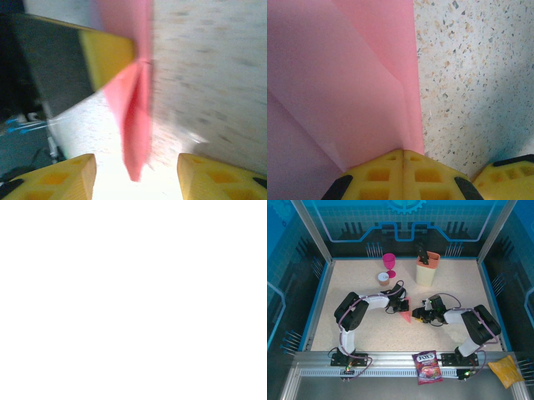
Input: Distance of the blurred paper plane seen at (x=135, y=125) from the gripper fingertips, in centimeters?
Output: 4 cm.
